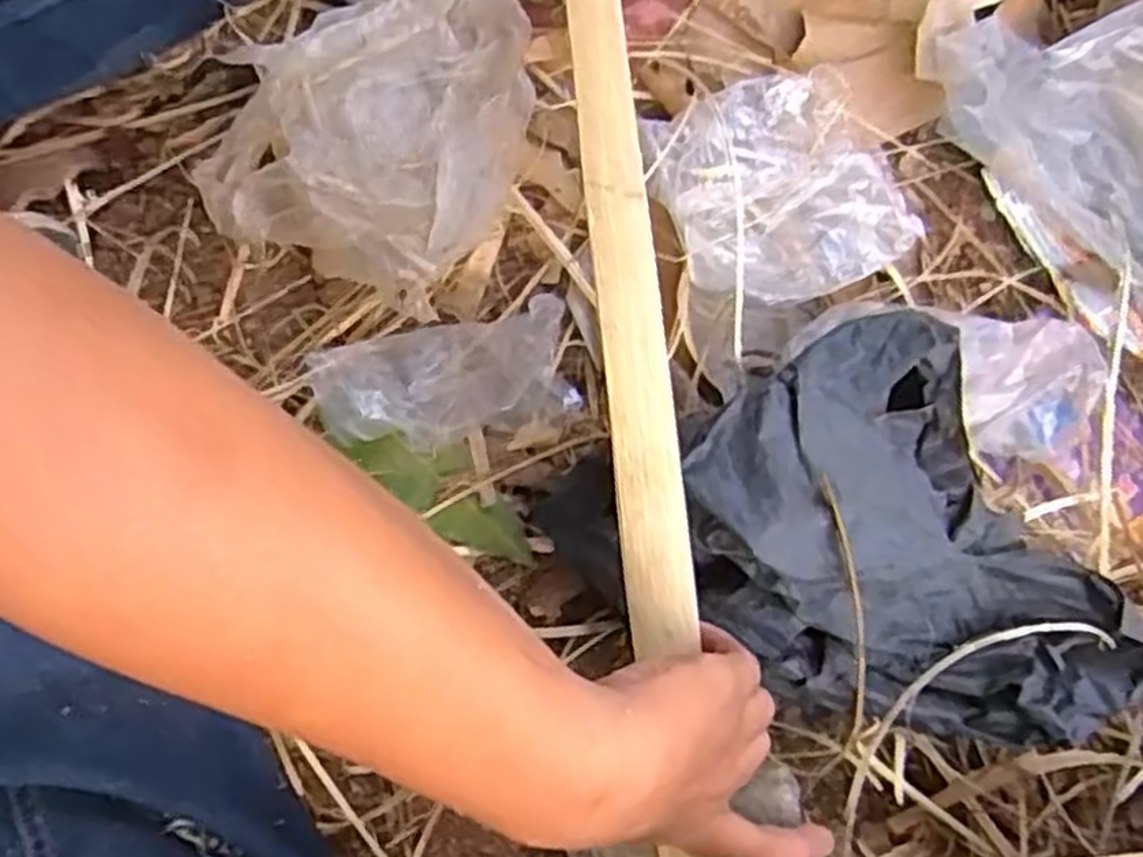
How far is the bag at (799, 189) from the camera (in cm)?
53.2
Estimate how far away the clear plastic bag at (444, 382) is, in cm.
49.4
